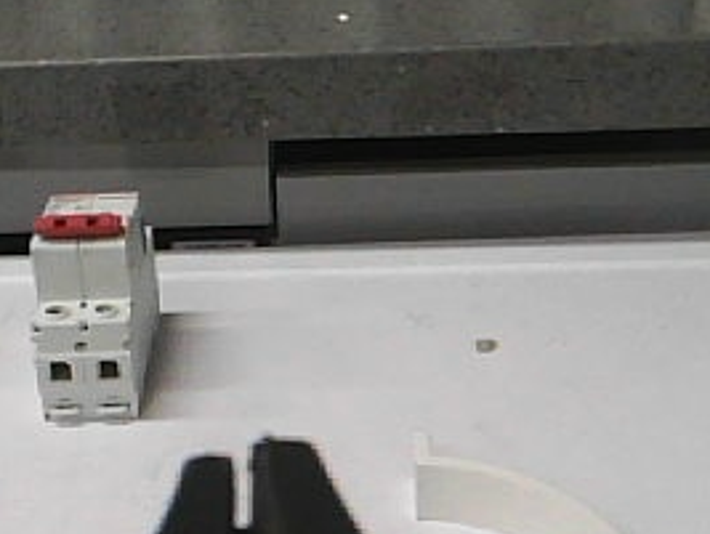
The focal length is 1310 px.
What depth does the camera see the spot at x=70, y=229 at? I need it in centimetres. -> 46.0
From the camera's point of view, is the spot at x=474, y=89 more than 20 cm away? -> Yes.
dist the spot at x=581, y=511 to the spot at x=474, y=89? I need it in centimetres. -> 20.9
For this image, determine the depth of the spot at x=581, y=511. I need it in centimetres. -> 40.0
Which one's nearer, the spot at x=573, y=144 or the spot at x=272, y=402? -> spot at x=272, y=402
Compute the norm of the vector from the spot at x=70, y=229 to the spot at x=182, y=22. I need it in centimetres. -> 15.9
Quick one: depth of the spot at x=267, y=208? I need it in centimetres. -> 59.6
